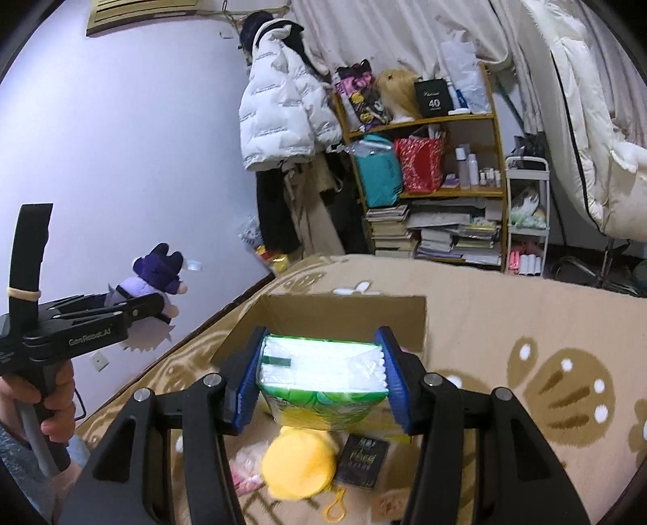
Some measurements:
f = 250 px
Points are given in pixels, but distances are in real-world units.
- d(the spot at pixel column 353, row 257, the spot at pixel column 126, row 319): 57.4 cm
- the spot at pixel column 371, row 331 range from camera: 33.1 cm
- the spot at pixel column 289, row 408 ↔ the spot at pixel column 371, row 331 distance: 24.9 cm
- the spot at pixel column 260, row 410 → the spot at pixel column 396, row 294 length: 32.3 cm
- the spot at pixel column 355, row 215 depth value: 127.0 cm
- farther from lens, the spot at pixel column 396, row 294 or the spot at pixel column 260, row 410: the spot at pixel column 396, row 294
- viewer distance to the spot at pixel column 289, row 408: 9.8 cm
